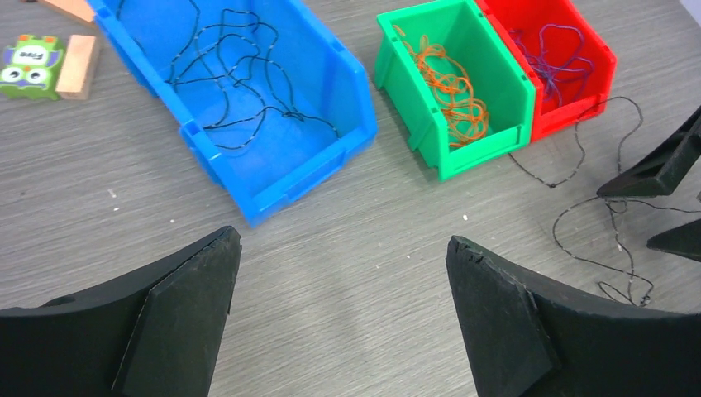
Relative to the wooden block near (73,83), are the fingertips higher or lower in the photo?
Lower
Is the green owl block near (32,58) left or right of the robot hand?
Left
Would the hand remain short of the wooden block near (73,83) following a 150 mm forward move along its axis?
Yes
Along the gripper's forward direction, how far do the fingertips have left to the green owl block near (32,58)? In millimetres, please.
272 mm
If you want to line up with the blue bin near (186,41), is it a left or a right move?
Left
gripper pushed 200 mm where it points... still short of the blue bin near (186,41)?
Yes
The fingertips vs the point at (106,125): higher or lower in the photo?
Lower
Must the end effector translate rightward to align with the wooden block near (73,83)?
No
